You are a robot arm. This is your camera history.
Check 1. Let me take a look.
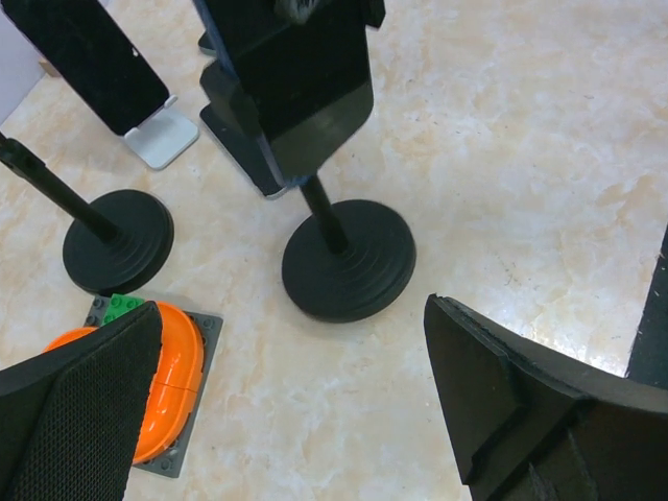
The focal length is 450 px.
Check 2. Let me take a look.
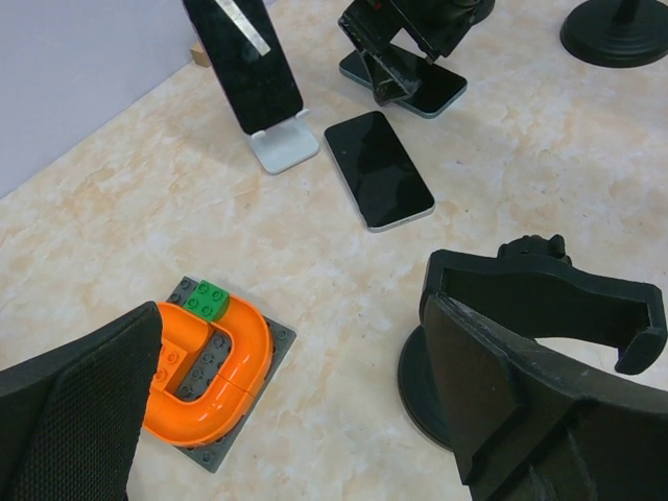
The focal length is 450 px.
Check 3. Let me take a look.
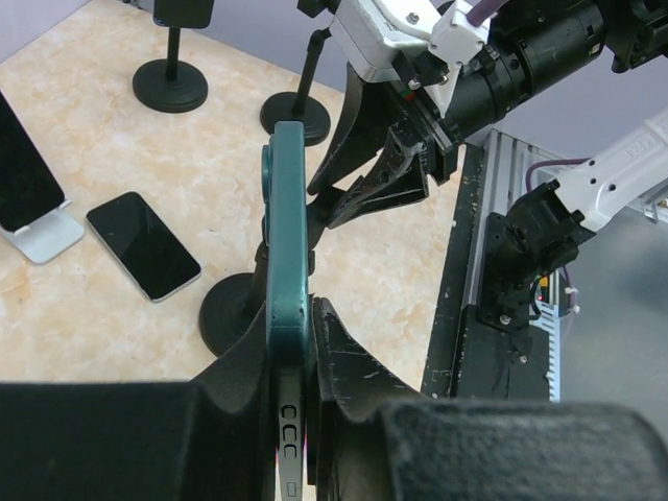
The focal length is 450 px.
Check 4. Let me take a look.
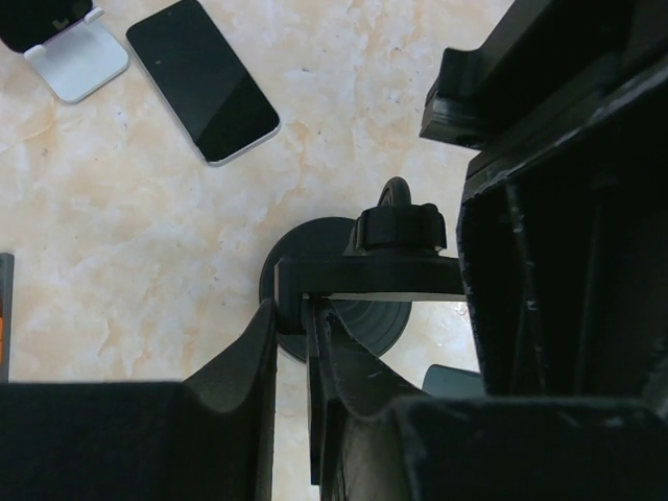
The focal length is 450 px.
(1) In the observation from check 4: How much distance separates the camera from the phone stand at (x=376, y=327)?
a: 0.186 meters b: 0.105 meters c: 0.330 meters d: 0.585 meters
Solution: c
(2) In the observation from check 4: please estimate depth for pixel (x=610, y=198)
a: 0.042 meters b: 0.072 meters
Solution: b
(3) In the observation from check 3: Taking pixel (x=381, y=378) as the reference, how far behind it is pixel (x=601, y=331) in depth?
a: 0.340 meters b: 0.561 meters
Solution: b
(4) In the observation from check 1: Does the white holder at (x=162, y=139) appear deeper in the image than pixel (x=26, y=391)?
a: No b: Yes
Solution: b
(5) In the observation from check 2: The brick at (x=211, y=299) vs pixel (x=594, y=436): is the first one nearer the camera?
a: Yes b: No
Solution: b
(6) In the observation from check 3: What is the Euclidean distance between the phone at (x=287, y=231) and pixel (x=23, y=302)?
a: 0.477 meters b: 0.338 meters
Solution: a
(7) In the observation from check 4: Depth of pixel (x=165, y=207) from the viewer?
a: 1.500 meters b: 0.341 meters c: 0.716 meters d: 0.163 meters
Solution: b
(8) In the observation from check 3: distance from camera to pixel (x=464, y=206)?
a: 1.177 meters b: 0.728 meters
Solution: b
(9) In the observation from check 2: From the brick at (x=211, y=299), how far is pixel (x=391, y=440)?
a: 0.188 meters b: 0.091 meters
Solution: a
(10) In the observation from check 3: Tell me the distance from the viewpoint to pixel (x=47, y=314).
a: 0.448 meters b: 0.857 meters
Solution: a
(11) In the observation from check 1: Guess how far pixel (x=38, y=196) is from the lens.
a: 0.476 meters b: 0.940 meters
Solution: a
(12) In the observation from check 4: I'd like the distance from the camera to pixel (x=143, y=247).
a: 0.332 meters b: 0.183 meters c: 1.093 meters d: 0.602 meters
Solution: a
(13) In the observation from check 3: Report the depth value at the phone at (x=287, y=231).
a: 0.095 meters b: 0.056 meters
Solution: a
